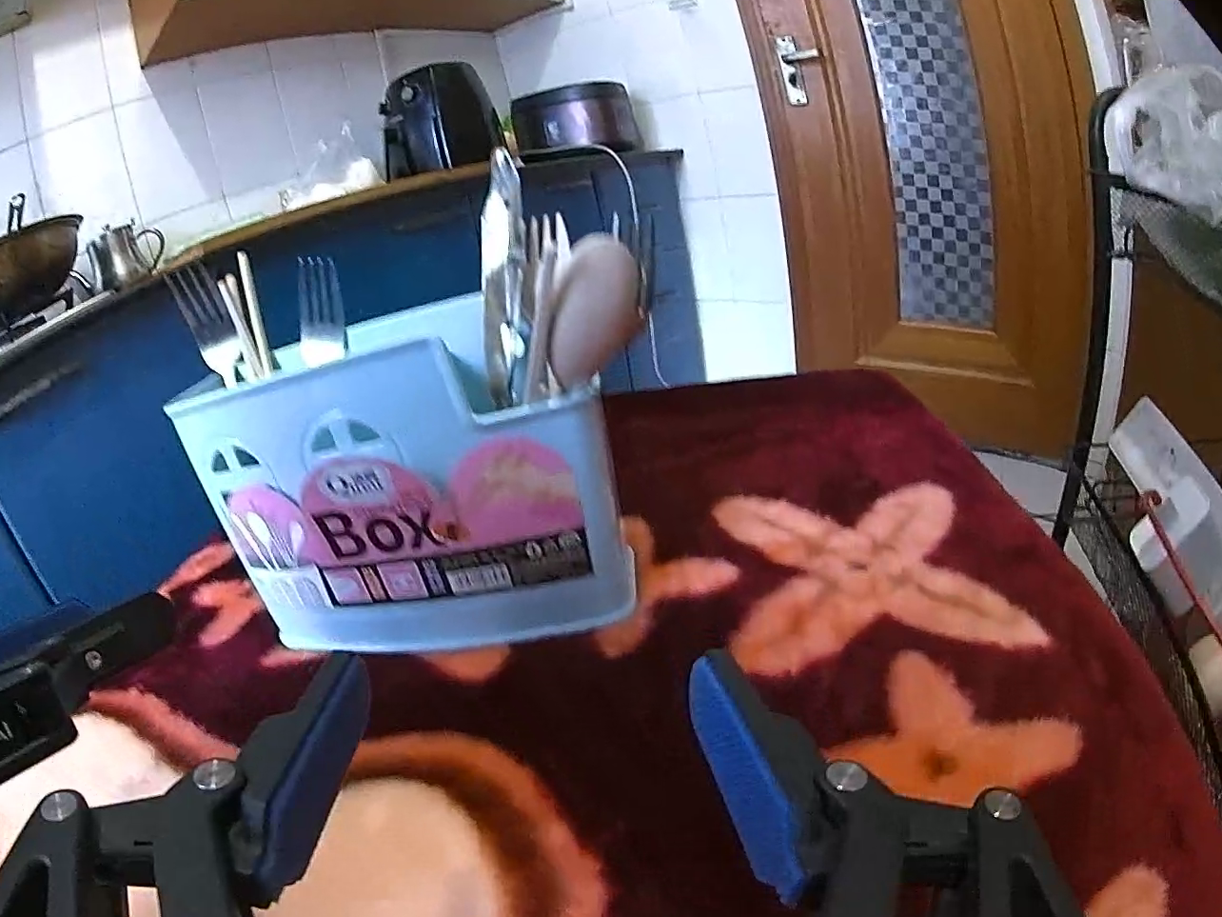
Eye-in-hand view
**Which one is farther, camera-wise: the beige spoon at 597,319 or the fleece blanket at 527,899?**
The beige spoon is deeper.

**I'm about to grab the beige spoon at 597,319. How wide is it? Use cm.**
I'd estimate 2.7 cm.

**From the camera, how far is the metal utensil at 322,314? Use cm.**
25.6 cm, roughly.

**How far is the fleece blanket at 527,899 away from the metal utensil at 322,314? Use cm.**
Around 25.6 cm, point to point.

